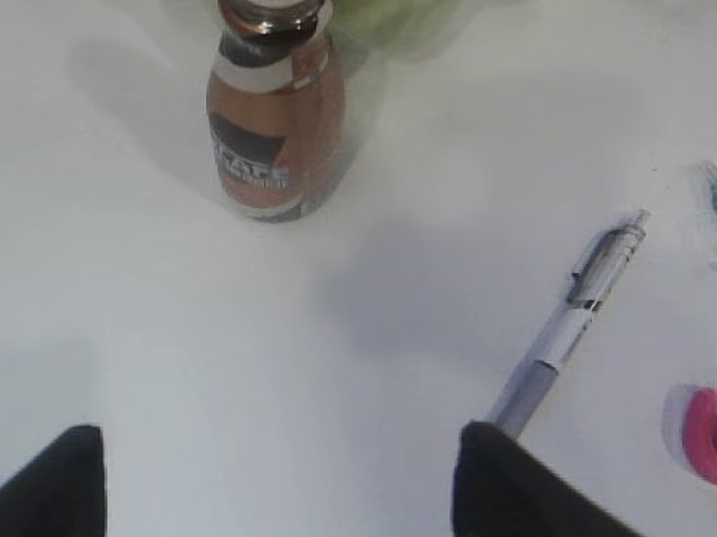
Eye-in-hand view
[request] Gust hitting the sharpener on its outward-facing side: would it move left or right in the photo?
A. right
B. left
[reply] B.
[request] If a scanner bar swept this photo starting at its right side, which would it pass over sooner, the sharpener or the bottle at (273, 100)?
A. the bottle
B. the sharpener
[reply] B.
